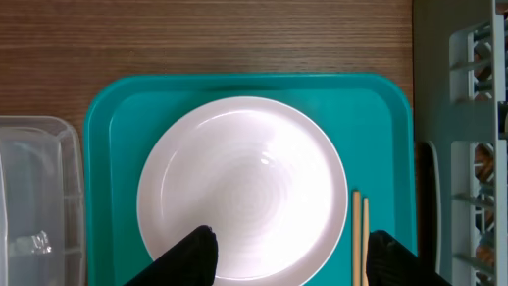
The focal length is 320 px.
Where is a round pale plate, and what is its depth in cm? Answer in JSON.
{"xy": [243, 173], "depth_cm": 29.8}
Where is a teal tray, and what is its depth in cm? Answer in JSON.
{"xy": [356, 104], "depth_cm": 32.2}
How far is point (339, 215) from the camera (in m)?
0.299
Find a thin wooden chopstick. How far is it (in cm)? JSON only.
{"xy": [365, 203], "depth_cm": 31.9}
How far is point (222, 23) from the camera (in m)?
0.303
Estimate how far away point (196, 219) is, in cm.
29.0
